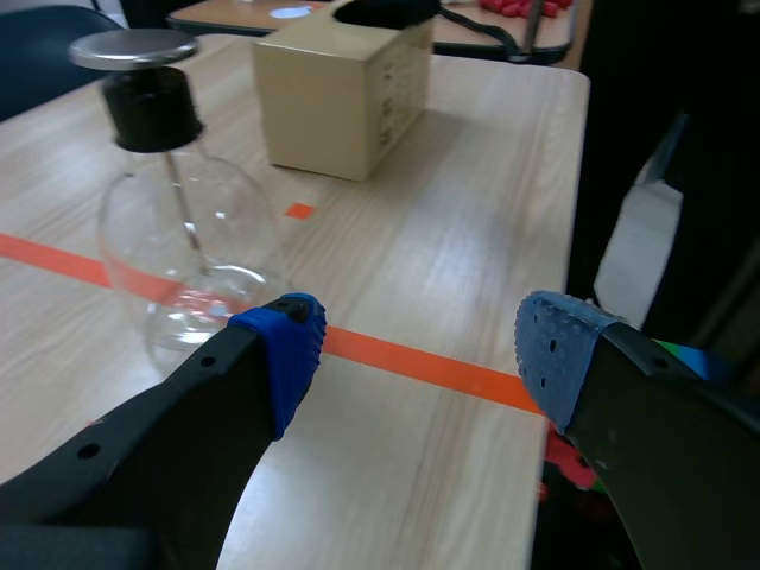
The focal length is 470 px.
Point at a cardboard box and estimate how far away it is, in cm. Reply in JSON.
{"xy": [341, 86], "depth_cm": 35.0}
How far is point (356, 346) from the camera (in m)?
0.271
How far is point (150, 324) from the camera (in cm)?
25.3
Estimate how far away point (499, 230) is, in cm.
35.3
